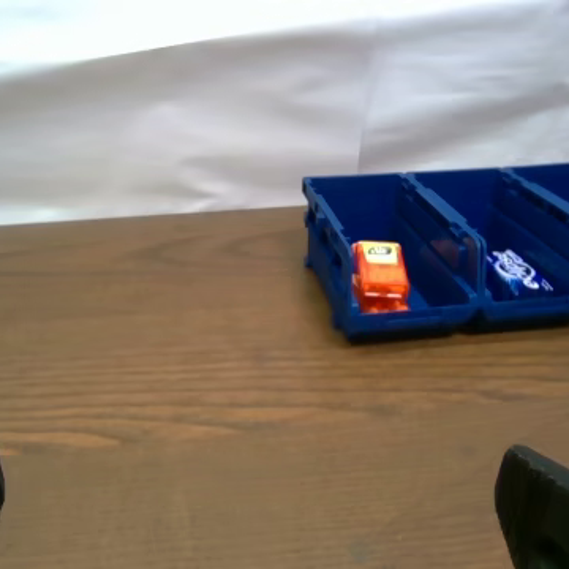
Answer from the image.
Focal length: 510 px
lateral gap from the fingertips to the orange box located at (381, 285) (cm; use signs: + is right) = 9
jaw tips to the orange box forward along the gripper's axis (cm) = 30
